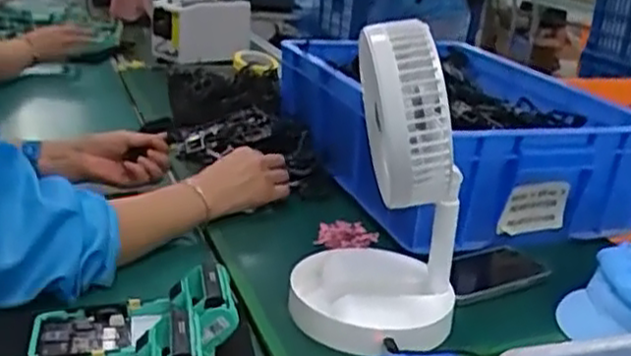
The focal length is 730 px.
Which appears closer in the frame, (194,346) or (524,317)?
(194,346)

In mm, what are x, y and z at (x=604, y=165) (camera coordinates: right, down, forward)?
(320, -13, 813)

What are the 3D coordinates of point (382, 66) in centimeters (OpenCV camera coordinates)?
(4.9, -8.1, 53.7)

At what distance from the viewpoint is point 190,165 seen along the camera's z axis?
987 millimetres

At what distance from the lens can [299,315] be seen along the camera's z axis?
671 mm

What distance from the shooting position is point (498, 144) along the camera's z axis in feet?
2.502

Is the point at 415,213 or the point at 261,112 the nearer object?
the point at 415,213

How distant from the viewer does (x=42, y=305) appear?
68.0 cm

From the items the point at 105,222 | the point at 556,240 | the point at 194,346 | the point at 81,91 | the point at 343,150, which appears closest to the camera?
the point at 194,346

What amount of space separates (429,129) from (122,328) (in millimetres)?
316

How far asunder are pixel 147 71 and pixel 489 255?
0.752 m

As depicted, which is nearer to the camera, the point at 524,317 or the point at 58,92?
the point at 524,317

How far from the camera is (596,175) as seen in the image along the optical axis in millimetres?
817

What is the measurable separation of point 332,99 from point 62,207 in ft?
1.254

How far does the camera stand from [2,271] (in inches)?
24.61

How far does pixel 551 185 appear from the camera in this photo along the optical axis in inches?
31.86

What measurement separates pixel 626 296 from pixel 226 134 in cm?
54.4

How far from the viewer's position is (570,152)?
2.588ft

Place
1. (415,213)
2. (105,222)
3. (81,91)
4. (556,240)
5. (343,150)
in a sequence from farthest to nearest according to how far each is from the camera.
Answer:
(81,91)
(343,150)
(556,240)
(415,213)
(105,222)

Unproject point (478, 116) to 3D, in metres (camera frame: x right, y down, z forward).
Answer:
(0.203, -0.077, 0.918)

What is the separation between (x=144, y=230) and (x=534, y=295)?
16.79 inches

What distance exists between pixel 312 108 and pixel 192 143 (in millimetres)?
168

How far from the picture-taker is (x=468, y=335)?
0.710 m
